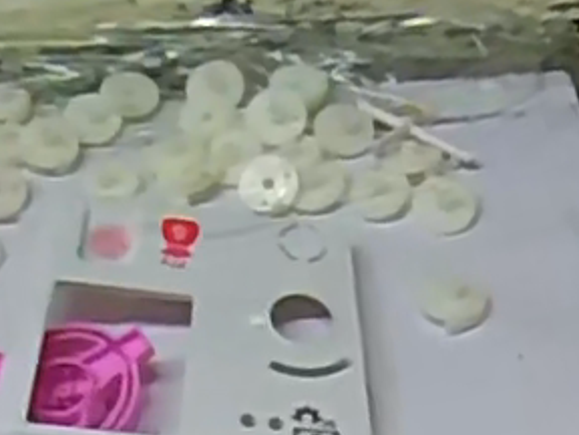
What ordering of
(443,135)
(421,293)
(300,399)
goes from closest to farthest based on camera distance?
(300,399)
(421,293)
(443,135)

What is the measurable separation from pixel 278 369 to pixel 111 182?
0.388 ft

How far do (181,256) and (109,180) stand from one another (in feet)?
0.211

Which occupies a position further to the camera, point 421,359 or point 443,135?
point 443,135

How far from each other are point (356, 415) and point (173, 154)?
14.5cm

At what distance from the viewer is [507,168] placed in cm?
46.1

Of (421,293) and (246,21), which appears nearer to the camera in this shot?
(421,293)

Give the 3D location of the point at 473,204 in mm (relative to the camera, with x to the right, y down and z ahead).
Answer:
(68, -5, 448)

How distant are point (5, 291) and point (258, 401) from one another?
0.108 m

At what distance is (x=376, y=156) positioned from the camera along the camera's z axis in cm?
46.2

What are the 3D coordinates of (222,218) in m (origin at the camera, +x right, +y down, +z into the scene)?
(-0.024, 0.000, 0.436)

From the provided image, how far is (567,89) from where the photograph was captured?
490 millimetres

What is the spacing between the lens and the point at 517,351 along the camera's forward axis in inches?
16.07

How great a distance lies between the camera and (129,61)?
501mm

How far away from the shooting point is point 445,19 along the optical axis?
1.660 feet

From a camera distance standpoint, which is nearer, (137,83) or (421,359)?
(421,359)

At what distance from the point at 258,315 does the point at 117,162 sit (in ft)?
0.343

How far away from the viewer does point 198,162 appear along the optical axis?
0.470 m

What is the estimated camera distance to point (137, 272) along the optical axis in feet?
1.330

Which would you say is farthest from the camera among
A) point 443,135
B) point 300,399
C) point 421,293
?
point 443,135

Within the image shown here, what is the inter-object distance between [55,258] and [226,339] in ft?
0.225

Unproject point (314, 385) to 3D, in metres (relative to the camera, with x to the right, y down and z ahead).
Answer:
(0.008, 0.053, 0.380)

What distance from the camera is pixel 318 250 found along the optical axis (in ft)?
1.386
